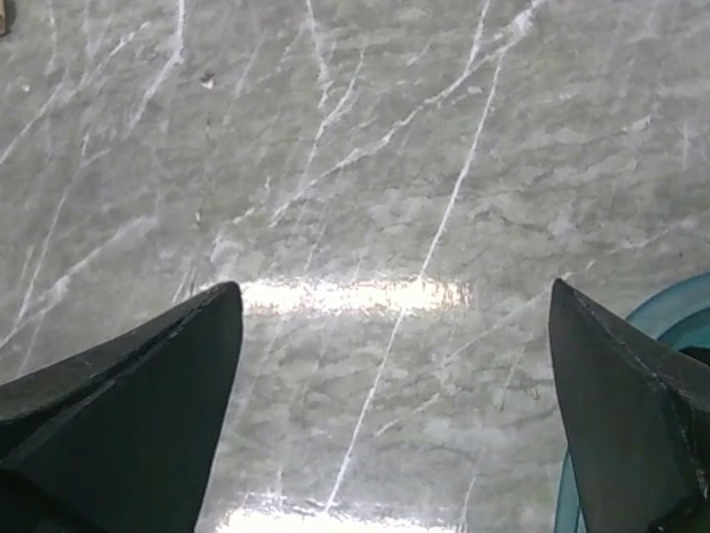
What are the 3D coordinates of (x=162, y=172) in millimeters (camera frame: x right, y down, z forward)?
(-141, -70, 475)

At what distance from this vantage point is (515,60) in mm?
393

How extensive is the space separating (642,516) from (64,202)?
499mm

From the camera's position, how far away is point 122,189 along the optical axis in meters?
0.49

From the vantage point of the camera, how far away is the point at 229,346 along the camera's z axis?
14.8 centimetres

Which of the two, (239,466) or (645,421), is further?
(239,466)

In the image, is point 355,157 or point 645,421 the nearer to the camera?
point 645,421

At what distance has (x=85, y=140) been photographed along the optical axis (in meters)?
0.51

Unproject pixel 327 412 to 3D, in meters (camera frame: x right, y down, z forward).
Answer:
(-0.016, 0.089, 0.400)

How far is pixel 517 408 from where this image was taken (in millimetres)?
359

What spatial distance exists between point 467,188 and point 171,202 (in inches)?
8.55

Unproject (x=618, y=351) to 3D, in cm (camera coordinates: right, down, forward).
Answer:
(4.2, 1.4, 9.9)

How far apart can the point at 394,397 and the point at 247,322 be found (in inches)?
4.44

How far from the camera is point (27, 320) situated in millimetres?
495

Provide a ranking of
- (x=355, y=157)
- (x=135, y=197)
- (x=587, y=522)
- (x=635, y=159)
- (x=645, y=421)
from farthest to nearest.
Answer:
(x=135, y=197)
(x=355, y=157)
(x=635, y=159)
(x=587, y=522)
(x=645, y=421)

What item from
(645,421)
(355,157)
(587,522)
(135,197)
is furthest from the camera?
(135,197)

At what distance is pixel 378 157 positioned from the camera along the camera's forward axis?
41.6 centimetres

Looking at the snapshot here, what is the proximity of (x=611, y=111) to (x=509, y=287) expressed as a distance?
0.12 m

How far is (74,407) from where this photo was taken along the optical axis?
0.09 meters

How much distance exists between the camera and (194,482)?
0.13 metres

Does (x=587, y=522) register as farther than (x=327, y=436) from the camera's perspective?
No

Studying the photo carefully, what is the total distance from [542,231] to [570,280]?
3.4cm

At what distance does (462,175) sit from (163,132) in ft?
0.77
